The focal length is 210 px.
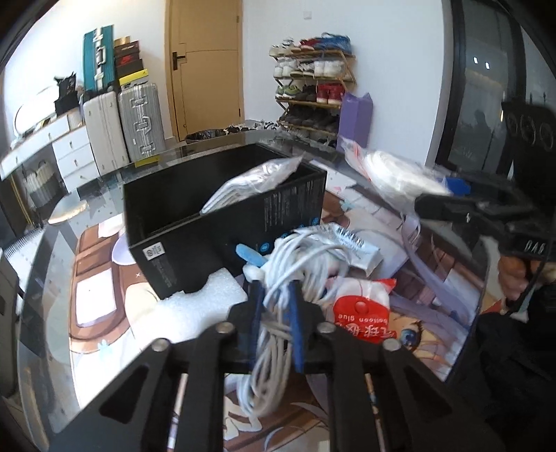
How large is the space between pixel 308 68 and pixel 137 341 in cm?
176.1

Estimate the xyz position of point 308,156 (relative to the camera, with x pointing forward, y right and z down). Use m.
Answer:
(0.441, 0.069, -0.162)

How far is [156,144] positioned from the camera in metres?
1.511

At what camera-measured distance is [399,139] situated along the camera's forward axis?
1.277m

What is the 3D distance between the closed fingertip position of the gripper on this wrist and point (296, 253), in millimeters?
31

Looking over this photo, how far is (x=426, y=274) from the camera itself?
0.187m

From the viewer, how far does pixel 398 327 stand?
0.145 m

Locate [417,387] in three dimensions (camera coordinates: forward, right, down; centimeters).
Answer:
(4.6, 4.8, 5.3)

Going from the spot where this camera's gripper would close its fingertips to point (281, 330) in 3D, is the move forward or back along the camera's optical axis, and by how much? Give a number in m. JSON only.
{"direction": "back", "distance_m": 0.021}

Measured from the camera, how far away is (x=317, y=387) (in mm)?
114

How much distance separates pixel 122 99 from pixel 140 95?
15.3cm

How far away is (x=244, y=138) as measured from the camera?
1.943ft

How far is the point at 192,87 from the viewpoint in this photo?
182.1 cm

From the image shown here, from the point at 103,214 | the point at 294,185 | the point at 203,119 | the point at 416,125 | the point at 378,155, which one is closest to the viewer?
the point at 378,155

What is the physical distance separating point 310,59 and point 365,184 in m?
1.570

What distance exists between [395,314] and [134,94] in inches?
76.29

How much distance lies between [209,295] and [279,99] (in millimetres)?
1867

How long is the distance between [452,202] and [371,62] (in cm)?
165.8

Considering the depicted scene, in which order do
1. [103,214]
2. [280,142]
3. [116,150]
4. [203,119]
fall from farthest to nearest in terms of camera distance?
[203,119] → [116,150] → [280,142] → [103,214]

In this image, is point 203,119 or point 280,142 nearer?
point 280,142

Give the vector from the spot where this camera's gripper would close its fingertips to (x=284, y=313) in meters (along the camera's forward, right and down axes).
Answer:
(-0.017, 0.005, 0.011)

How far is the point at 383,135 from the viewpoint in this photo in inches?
53.29

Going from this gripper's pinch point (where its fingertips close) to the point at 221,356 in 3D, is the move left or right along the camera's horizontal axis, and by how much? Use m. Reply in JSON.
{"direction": "left", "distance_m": 0.020}

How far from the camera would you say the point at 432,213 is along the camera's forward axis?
0.116 meters

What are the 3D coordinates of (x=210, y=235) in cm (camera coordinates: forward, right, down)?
(14.6, -4.7, 0.3)

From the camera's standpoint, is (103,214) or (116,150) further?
(116,150)
